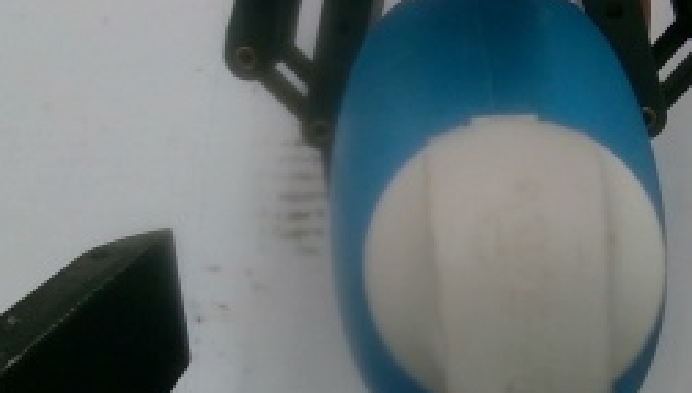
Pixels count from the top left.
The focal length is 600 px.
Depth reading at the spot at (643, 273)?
67 mm, roughly.

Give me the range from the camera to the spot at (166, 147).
389 mm from the camera.

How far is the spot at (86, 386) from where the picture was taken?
Maybe 73 mm.

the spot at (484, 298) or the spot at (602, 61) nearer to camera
It's the spot at (484, 298).

